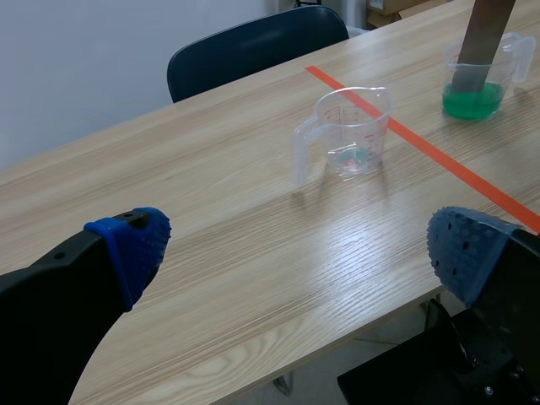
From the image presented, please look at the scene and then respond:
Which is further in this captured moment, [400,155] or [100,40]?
[100,40]

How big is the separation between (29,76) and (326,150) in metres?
0.66

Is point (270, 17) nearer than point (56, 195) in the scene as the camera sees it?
No

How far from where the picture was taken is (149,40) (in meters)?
1.03

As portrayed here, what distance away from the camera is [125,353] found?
323mm

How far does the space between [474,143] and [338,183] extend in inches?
7.44

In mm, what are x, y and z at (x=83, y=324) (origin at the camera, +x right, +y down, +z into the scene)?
(-44, 27, 76)

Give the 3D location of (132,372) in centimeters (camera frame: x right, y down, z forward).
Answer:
(-13.1, 15.3, 30.8)

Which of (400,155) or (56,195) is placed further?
(56,195)

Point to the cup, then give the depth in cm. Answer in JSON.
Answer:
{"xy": [346, 136], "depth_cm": 38.8}

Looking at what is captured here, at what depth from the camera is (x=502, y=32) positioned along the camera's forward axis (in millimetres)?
411

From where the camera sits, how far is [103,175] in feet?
1.82

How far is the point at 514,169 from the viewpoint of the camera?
1.284ft

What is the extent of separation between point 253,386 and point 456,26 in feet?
2.61

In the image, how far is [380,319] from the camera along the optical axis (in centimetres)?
30.2

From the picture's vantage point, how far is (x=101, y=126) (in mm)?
858

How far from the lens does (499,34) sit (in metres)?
0.41

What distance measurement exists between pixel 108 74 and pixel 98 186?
496mm
